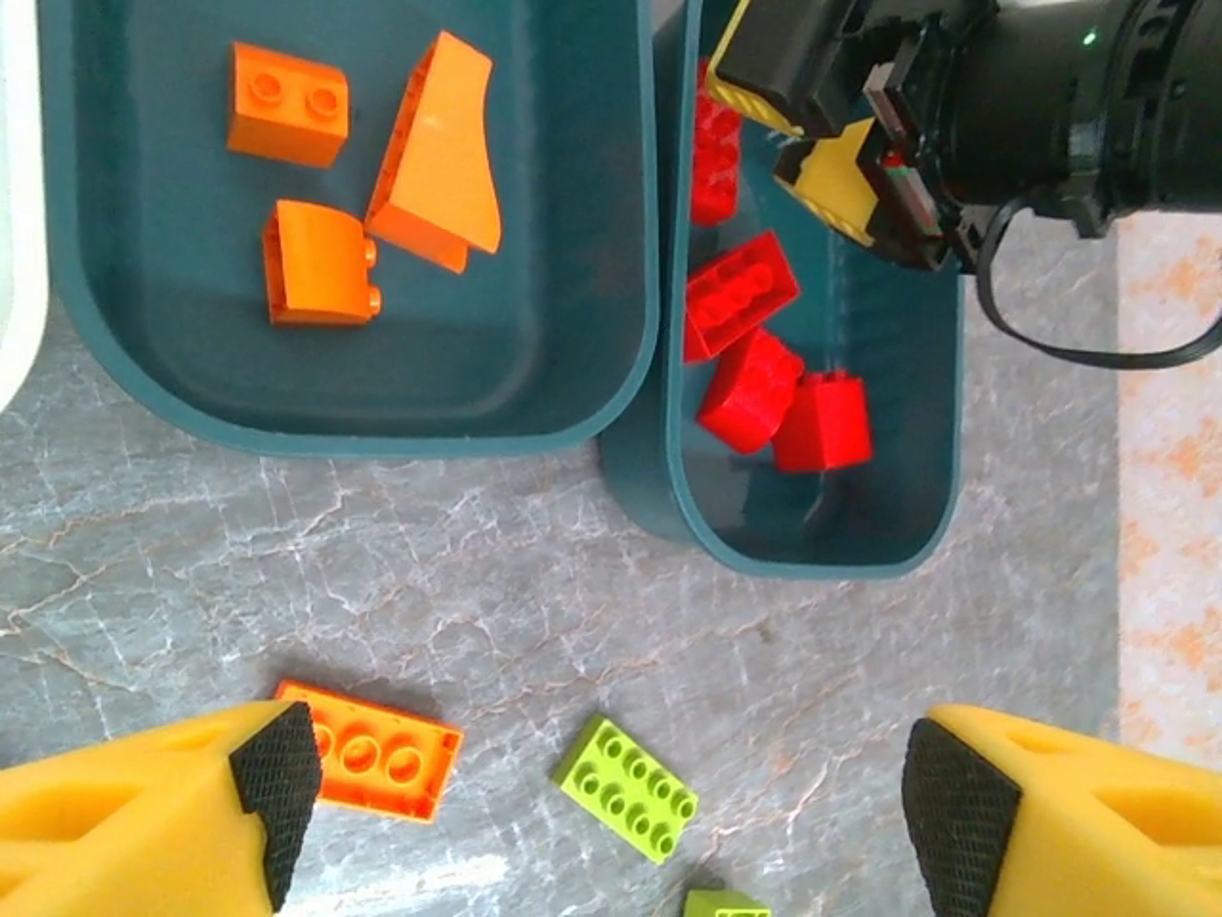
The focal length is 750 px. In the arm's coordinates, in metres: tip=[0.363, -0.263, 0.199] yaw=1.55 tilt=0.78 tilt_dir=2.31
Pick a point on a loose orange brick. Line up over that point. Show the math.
Loose orange brick: at (367, 749)
Where the gripper would land: (290, 596)
Gap right in the image ≈ 0.022 m
Gap up in the image ≈ -0.052 m
Image right, in the arm's axes = (cos(yaw), sin(yaw)) = (cos(1.55), sin(1.55)) = (0.021, 1.000)
Image up, in the arm's axes = (-sin(yaw), cos(yaw)) = (-1.000, 0.021)
Move = gap right × image right + gap up × image up = 0.022 × (0.021, 1.000) + (-0.052) × (-1.000, 0.021) = (0.052, 0.021) m
Target = tip + move = (0.363, -0.263) + (0.052, 0.021) = (0.415, -0.242) m
Length of the move = √(0.052² + 0.021²) = 0.056 m
Lined up to begin with (within 0.02 m)? 0.056 ≥ 0.02, so no
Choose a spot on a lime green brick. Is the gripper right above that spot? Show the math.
Lime green brick: at (629, 788)
Where the gripper would land: (290, 596)
Gap right in the image ≈ 0.127 m
Gap up in the image ≈ -0.086 m
Image right, in the arm's axes = (cos(yaw), sin(yaw)) = (cos(1.55), sin(1.55)) = (0.021, 1.000)
Image up, in the arm's axes = (-sin(yaw), cos(yaw)) = (-1.000, 0.021)
Move = gap right × image right + gap up × image up = 0.127 × (0.021, 1.000) + (-0.086) × (-1.000, 0.021) = (0.089, 0.125) m
Target = tip + move = (0.363, -0.263) + (0.089, 0.125) = (0.452, -0.138) m
Length of the move = √(0.089² + 0.125²) = 0.153 m
Lined up (within 0.02 m)? 0.153 ≥ 0.02, so no
